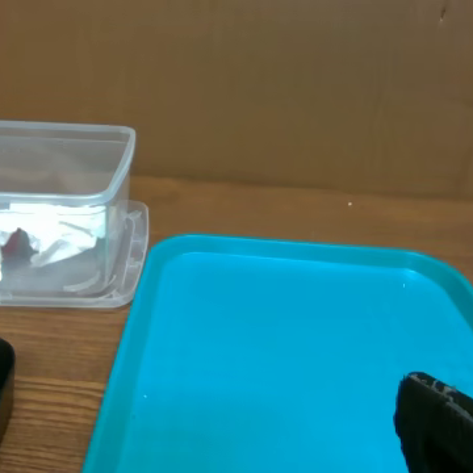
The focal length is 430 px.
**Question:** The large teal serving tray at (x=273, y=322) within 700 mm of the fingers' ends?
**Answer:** yes

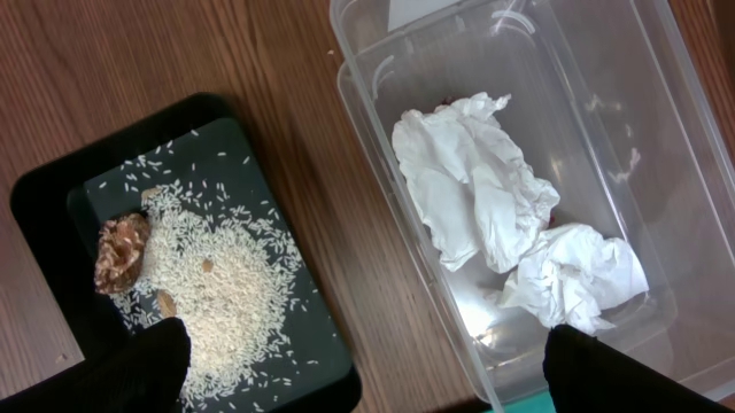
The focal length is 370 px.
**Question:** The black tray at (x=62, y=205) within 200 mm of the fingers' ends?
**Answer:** no

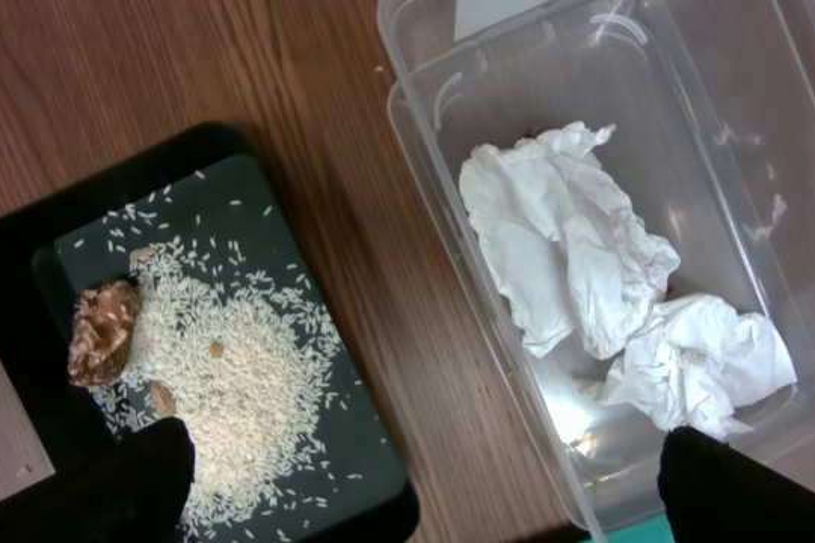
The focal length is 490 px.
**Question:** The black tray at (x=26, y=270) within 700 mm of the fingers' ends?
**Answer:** yes

